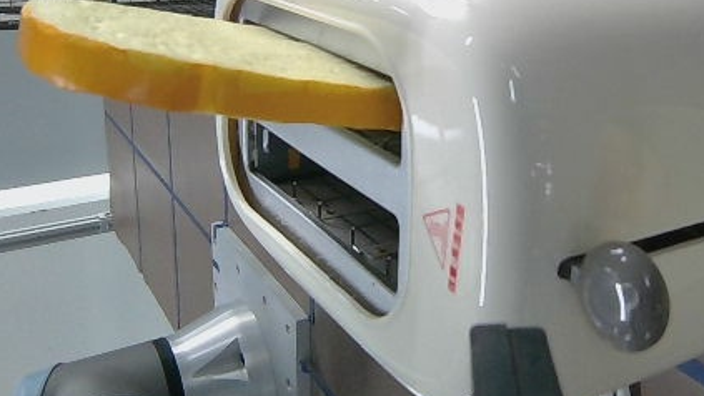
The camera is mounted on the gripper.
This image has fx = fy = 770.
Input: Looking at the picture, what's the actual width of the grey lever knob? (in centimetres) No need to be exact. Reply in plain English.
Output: Approximately 2 cm.
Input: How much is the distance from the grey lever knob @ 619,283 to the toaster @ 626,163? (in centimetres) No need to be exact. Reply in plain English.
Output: 3 cm or so.
